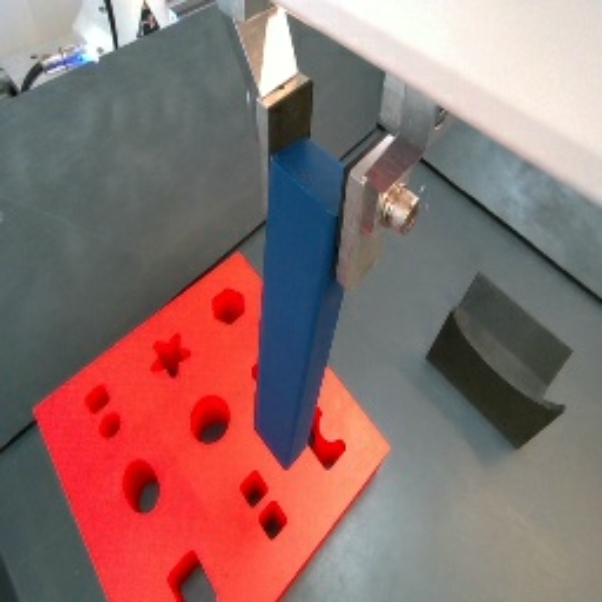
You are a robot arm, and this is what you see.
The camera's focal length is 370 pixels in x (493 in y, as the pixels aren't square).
depth separation pixel x=339, y=229 to the small dark grey curved holder at x=499, y=353: 31.4 cm
red board pixel: x=118, y=424
